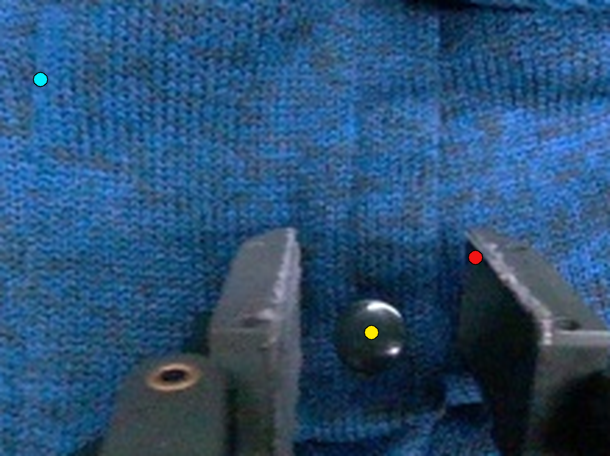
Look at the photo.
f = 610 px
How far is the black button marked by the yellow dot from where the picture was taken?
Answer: 0.105 meters
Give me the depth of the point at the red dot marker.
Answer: 0.087 meters
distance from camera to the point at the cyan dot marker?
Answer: 0.101 meters
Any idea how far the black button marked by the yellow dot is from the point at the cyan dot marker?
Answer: 0.070 meters
